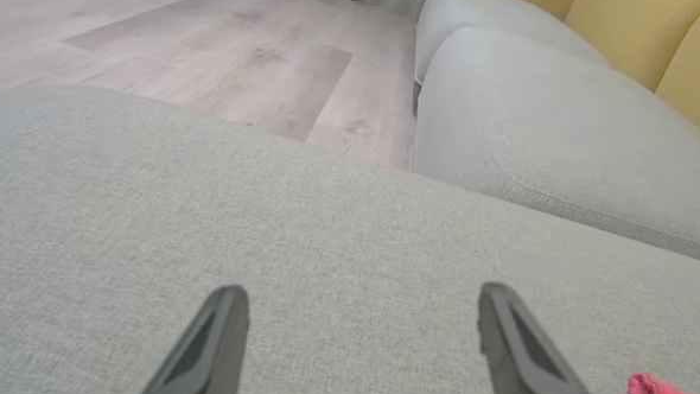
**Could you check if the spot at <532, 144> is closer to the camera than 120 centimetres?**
Yes

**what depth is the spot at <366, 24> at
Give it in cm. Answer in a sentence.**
The spot at <366, 24> has a depth from the camera of 312.9 centimetres.

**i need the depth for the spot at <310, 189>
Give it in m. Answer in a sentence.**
The estimated depth of the spot at <310, 189> from the camera is 0.402 metres.

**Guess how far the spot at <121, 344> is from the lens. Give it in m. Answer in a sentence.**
The depth of the spot at <121, 344> is 0.237 metres.

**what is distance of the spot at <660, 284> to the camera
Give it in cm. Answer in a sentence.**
The range from the camera to the spot at <660, 284> is 41.0 centimetres.

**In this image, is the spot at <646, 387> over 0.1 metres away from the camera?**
Yes

